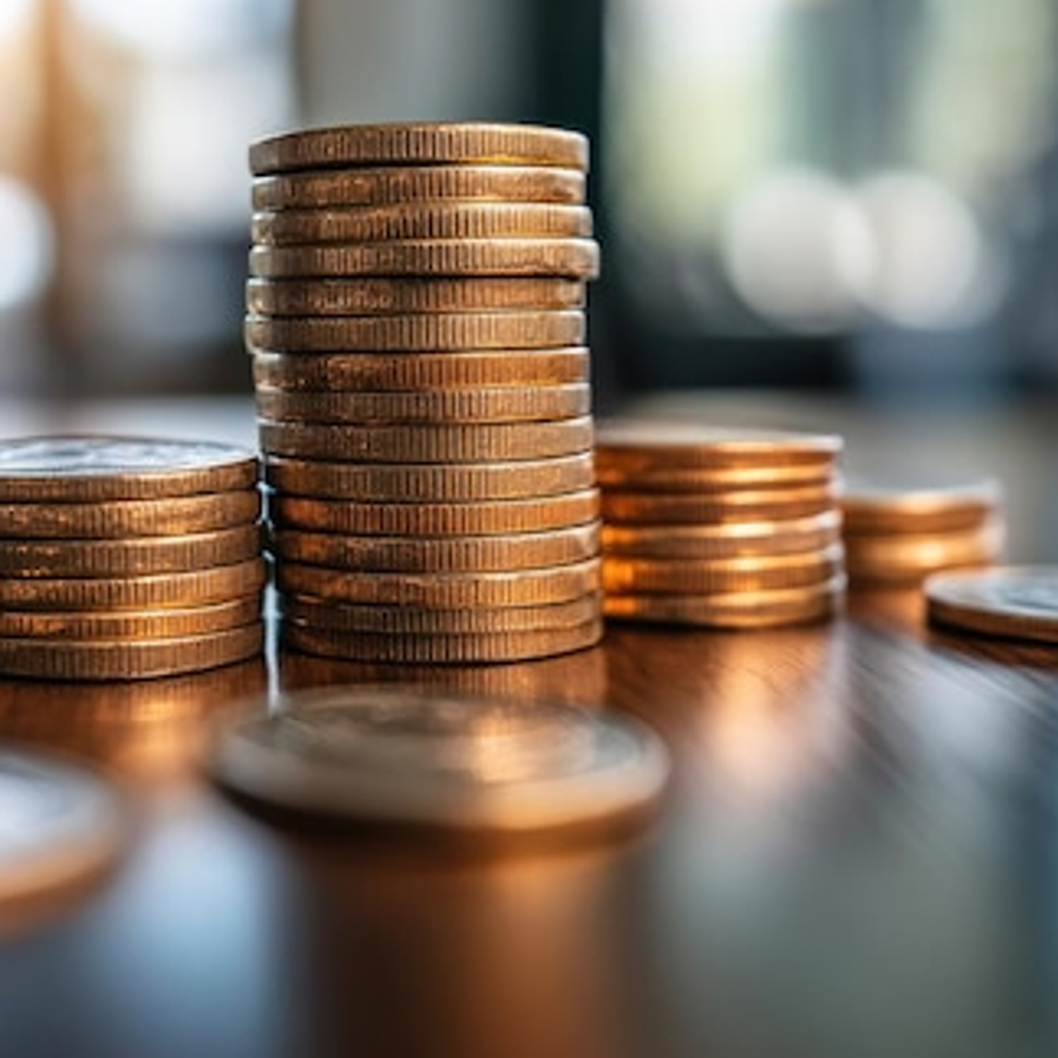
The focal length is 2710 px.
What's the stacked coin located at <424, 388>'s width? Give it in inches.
1 in
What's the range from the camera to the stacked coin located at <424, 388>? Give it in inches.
7 in
